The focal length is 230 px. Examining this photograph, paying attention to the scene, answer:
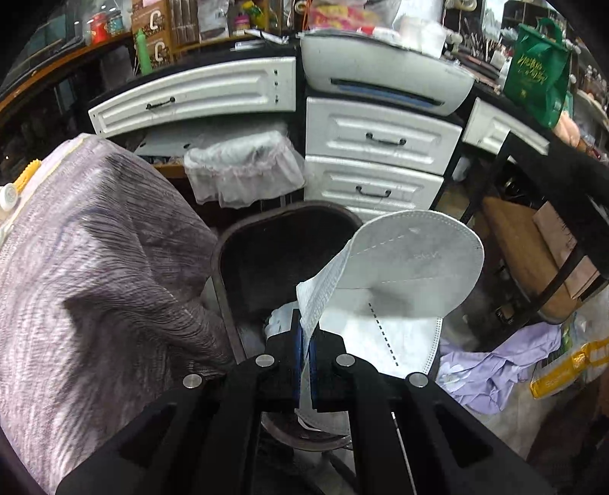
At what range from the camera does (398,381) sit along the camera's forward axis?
7.0 centimetres

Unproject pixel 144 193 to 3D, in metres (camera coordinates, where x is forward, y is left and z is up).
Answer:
(0.209, 0.180, 0.070)

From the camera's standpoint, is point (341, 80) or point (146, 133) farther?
point (146, 133)

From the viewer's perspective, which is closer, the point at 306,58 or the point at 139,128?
the point at 306,58

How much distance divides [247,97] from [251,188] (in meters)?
0.281

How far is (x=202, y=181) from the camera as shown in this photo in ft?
2.207

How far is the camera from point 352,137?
0.564 m

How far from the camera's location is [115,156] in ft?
0.509

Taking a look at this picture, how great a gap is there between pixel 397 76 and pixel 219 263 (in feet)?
1.707

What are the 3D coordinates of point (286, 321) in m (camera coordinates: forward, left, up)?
(0.487, 0.040, -0.142)

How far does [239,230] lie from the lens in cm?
31.3

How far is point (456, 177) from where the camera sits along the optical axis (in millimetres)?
817

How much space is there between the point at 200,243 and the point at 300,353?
0.986 ft

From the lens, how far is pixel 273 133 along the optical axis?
1.908ft

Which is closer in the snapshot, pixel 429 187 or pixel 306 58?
pixel 306 58

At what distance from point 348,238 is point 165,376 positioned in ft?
0.968

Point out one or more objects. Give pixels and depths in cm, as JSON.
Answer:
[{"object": "white folded face mask", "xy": [403, 277], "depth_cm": 14.5}, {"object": "dark trash bin", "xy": [244, 227], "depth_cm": 31.6}]

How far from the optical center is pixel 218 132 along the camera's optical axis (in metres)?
0.674
